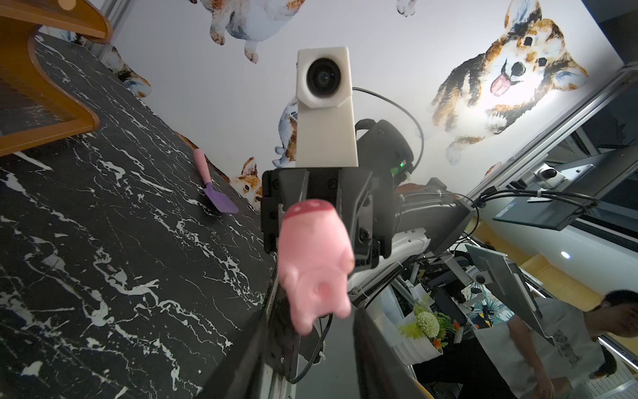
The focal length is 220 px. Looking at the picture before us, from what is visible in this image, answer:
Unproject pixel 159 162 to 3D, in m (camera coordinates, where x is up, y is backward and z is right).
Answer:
(0.067, -0.486, -0.332)

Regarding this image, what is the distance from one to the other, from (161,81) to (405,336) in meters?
1.01

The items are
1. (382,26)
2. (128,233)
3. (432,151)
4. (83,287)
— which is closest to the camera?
(83,287)

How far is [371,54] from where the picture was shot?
60.4 cm

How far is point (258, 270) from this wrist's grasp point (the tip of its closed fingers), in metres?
0.43

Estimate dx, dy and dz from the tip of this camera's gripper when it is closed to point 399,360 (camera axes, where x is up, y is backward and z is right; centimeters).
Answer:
(0.3, 2.8, 2.7)

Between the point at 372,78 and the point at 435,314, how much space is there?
703mm

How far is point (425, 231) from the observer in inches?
15.51

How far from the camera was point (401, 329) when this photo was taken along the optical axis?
27.37 inches

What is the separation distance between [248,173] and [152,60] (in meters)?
0.39

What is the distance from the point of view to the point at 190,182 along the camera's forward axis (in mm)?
517

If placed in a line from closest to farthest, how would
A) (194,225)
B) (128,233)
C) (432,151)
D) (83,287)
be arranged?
(83,287) → (128,233) → (194,225) → (432,151)

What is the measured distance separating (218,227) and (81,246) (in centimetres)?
23.0

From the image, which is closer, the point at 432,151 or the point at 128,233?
the point at 128,233

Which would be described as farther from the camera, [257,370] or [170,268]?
[170,268]

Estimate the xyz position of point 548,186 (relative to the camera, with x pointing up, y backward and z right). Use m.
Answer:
(0.022, -0.630, 0.670)

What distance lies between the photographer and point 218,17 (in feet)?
1.95

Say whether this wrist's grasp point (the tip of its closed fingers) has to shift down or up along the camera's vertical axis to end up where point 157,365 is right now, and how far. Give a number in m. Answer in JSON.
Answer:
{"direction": "down", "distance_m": 0.130}

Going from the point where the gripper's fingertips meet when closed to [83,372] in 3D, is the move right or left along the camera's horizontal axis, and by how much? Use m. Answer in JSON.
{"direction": "left", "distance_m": 0.212}

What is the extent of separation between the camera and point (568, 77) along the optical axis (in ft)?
1.98

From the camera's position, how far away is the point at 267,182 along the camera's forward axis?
0.16 m

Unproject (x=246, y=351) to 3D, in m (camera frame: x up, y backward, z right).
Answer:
(-0.048, -0.072, -0.021)

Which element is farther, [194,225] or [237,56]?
[237,56]

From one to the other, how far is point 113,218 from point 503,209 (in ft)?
3.28

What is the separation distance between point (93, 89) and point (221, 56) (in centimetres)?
29.7

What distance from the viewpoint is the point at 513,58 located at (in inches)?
23.42

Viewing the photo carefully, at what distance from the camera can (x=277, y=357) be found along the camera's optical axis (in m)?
0.37
